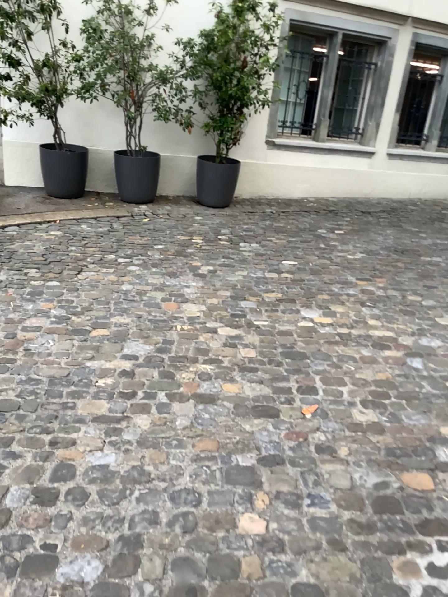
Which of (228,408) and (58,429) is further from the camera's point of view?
(228,408)

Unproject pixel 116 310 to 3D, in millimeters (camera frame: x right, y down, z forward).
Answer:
(-655, 112, 3031)

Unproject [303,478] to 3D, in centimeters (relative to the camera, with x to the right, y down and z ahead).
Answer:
(29, 68, 180)

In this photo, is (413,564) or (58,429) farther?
(58,429)

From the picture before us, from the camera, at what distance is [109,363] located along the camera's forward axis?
2.44 metres

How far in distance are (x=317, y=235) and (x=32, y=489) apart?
3896mm

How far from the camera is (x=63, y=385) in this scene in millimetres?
2254

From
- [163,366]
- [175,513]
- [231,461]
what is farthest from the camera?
[163,366]

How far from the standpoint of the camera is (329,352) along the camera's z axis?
2730mm

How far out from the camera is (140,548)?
148 cm

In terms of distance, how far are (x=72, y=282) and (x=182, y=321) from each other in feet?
3.12

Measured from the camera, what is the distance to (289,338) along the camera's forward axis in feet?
9.36

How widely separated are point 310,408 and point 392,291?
5.84ft

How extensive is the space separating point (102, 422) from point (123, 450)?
0.64 feet

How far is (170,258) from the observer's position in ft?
13.1

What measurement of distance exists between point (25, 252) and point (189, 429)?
2.57 metres

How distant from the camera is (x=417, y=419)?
2189mm

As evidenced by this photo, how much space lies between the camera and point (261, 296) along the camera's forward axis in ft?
11.1

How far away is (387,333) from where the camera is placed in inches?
118

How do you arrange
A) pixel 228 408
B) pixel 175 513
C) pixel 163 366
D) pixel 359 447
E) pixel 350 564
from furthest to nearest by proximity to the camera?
pixel 163 366 → pixel 228 408 → pixel 359 447 → pixel 175 513 → pixel 350 564

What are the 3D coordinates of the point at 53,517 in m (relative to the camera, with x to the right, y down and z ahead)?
(-0.54, 0.72, 1.57)

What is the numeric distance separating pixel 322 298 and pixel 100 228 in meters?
2.35

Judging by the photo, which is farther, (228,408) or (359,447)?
(228,408)
